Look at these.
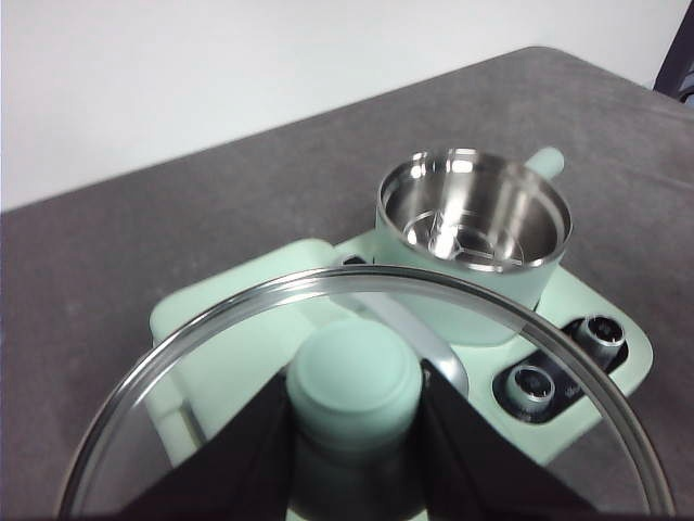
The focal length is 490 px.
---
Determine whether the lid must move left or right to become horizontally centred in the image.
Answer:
Left
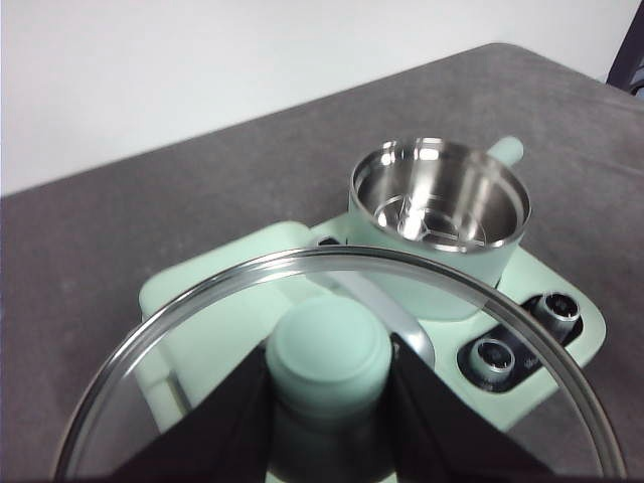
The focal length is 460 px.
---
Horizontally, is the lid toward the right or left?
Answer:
Right
